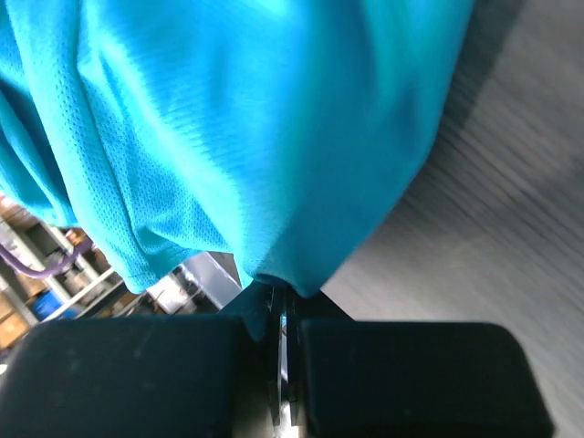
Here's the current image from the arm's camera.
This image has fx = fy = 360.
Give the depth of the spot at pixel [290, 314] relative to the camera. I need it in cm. In this image, the depth of the spot at pixel [290, 314] is roughly 8.6 centimetres.
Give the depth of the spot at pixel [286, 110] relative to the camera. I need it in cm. In this image, the depth of the spot at pixel [286, 110] is roughly 7.5 centimetres.
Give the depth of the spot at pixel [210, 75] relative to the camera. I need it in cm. In this image, the depth of the spot at pixel [210, 75] is roughly 7.8 centimetres.
